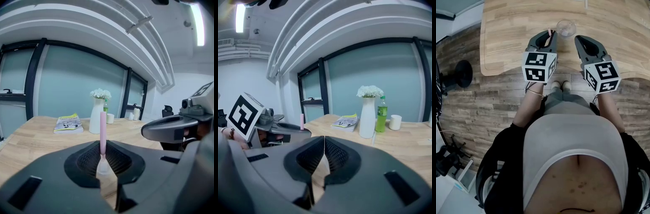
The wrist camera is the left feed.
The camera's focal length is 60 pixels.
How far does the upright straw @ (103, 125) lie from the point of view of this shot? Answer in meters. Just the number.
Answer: 0.094
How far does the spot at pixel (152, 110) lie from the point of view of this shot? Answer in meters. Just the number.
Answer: 1.636
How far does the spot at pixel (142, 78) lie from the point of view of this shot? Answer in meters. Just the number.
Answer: 1.568
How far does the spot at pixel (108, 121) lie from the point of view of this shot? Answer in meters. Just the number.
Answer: 0.621
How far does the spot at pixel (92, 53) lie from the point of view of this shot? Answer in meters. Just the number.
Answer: 0.829
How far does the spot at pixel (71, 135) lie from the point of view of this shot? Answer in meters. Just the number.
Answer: 0.316
